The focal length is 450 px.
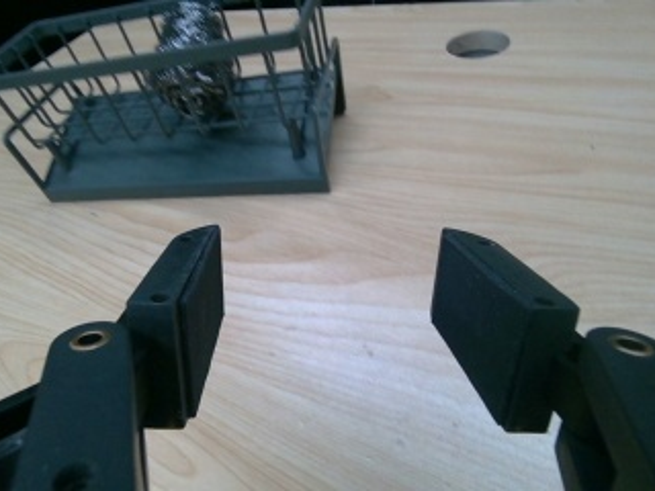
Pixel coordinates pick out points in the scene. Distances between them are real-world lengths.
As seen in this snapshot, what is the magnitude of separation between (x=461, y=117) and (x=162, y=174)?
0.702ft

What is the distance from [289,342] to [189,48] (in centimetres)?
16.1

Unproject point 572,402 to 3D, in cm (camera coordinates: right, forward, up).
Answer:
(3.7, 7.1, -2.4)

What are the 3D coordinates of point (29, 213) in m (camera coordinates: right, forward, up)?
(-0.238, 0.335, 0.025)

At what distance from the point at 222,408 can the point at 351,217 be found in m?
0.130

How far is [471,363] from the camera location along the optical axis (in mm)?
88

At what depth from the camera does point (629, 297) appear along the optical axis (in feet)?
0.678

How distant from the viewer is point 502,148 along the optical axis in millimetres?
288

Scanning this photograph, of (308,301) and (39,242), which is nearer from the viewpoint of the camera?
(308,301)

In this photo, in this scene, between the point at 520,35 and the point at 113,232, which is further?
the point at 520,35

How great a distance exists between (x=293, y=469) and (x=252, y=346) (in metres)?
0.062

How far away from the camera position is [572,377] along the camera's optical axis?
0.071m

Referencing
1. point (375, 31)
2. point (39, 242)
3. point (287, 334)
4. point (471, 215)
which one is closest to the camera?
point (287, 334)

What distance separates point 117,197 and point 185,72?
0.391 ft

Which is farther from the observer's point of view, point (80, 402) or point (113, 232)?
point (113, 232)

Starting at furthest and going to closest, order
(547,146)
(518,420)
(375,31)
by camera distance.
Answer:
(375,31)
(547,146)
(518,420)

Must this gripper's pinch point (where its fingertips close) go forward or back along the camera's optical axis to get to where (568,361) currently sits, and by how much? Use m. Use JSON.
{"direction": "back", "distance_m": 0.040}

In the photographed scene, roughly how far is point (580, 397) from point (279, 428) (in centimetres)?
14.6

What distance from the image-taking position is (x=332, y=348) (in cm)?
21.2

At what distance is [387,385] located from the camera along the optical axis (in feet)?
0.643

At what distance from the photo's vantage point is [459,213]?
25.7 cm

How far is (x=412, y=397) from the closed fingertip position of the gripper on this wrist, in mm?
104

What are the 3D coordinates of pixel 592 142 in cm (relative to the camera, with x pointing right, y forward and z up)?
(15.7, 27.8, 6.2)

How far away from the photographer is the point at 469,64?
1.193 ft

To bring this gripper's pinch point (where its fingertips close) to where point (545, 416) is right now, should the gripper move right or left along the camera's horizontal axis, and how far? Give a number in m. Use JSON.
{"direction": "right", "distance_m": 0.036}

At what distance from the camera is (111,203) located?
32.3 centimetres

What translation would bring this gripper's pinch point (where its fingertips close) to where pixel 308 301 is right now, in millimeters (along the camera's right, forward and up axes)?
(-10, 120, -23)
